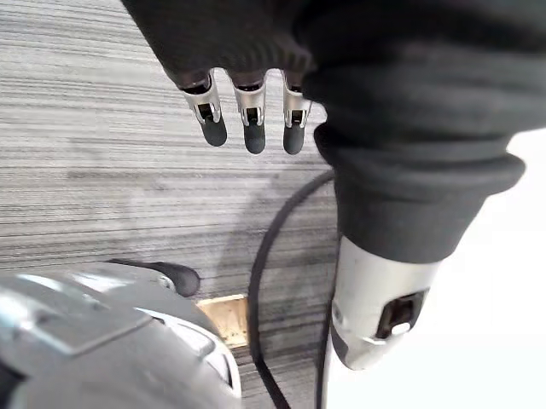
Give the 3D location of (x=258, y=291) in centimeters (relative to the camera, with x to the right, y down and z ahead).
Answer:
(-5.3, 19.4, 62.5)

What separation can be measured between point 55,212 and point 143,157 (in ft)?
0.666

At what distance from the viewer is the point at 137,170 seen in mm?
564

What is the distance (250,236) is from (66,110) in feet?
1.545

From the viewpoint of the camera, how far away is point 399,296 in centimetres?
6.9

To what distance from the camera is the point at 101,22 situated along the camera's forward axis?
56.5 centimetres

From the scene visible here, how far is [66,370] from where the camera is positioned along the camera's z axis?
0.102m

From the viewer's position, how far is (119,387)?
0.356 ft

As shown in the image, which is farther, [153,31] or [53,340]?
[53,340]

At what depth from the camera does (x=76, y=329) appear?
0.129 m

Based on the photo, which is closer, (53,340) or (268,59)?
(268,59)

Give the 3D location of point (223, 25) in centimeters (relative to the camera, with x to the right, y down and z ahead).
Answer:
(-1.5, -4.9, 6.7)

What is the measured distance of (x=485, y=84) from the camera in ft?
0.152

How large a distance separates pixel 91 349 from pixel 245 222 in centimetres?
50.3

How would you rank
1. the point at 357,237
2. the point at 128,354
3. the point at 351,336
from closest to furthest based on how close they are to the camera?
the point at 357,237 < the point at 351,336 < the point at 128,354

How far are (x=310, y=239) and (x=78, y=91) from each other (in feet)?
2.017

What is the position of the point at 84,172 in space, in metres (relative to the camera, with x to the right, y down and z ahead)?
(-0.411, -0.083, 0.539)

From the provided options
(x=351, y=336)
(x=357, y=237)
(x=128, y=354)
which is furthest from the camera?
(x=128, y=354)

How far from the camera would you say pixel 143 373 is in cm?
12.4

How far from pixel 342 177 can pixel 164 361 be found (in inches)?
5.69

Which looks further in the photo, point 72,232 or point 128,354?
point 72,232

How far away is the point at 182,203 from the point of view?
584mm

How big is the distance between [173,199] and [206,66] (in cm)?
53.5
